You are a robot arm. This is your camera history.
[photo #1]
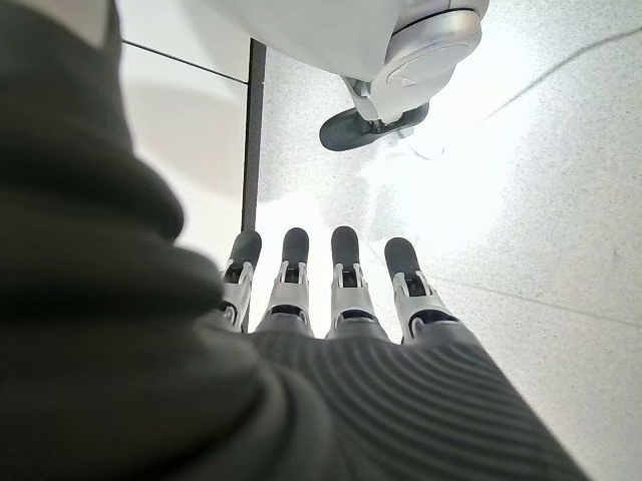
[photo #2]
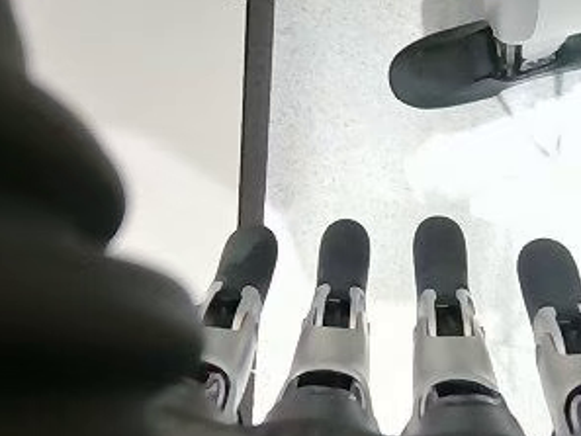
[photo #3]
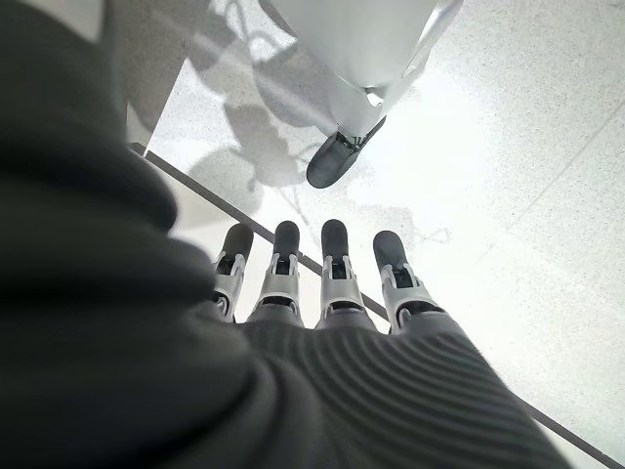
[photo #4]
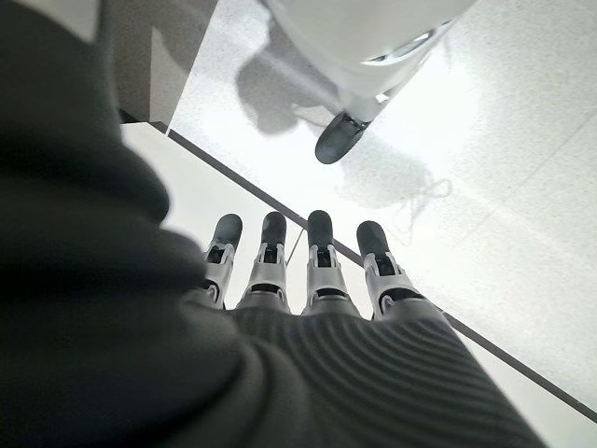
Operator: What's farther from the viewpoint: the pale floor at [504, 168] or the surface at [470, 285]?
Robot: The surface at [470, 285].
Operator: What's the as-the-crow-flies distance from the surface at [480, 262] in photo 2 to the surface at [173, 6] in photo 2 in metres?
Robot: 0.333 m.
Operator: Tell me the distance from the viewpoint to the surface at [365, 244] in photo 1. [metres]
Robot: 0.565 m.
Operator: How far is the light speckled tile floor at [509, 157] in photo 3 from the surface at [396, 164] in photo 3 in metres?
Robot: 0.175 m.
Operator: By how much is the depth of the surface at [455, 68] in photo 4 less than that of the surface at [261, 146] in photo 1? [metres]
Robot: 0.123 m.
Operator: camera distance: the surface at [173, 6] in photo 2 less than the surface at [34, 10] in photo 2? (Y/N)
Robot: N.
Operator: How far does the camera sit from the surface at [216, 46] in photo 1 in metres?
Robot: 0.418 m.
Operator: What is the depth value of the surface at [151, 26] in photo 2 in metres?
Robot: 0.404 m.
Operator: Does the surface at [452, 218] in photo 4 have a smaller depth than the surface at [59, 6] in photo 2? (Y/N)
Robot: N.
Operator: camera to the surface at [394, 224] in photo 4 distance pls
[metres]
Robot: 0.583 m.
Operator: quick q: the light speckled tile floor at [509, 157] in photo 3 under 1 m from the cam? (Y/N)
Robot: Y.
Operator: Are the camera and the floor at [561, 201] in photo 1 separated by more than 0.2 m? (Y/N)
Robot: Y.
